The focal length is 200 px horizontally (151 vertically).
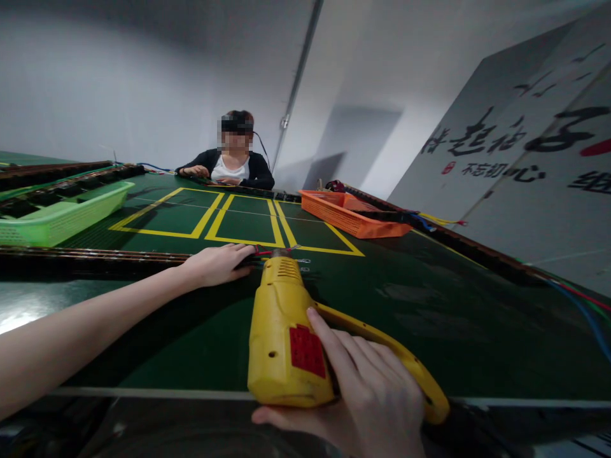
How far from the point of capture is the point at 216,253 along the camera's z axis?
0.29 m

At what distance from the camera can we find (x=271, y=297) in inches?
9.05

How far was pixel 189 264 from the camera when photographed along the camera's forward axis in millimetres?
254

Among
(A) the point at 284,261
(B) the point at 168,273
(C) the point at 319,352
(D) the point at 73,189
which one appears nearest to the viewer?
(C) the point at 319,352

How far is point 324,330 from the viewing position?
0.20 meters

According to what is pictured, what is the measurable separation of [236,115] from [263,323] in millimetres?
1382

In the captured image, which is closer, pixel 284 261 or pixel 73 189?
pixel 284 261

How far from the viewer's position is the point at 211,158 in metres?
1.19

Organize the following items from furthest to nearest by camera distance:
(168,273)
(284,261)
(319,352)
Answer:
(284,261)
(168,273)
(319,352)

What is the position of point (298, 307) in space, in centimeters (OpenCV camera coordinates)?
(-0.8, 11.0, 21.7)

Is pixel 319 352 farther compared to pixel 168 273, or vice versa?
pixel 168 273

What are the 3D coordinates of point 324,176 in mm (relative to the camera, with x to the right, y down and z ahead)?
(247, -969, 2970)

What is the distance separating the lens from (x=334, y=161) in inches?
115.33

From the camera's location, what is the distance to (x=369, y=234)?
0.69 meters

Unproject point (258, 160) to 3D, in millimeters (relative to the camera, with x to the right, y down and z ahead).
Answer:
(-295, -566, 1243)

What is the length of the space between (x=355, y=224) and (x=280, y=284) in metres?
0.47

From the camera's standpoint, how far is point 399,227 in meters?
0.74

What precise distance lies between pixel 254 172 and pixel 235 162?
0.474ft

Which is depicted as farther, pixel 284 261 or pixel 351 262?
pixel 351 262

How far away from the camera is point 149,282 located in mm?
200

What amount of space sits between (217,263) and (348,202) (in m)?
0.84

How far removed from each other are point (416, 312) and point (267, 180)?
107.3 centimetres

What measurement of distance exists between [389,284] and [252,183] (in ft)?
3.12
